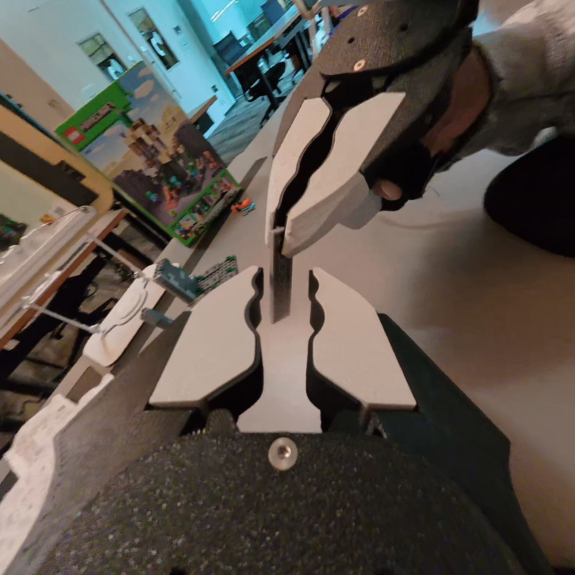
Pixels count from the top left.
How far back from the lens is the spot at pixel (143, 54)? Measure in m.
4.129
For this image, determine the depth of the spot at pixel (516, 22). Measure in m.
0.142
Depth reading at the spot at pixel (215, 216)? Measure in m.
0.553
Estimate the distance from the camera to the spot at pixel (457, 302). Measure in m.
0.199
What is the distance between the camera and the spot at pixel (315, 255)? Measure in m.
0.318
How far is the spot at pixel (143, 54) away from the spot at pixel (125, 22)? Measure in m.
0.399
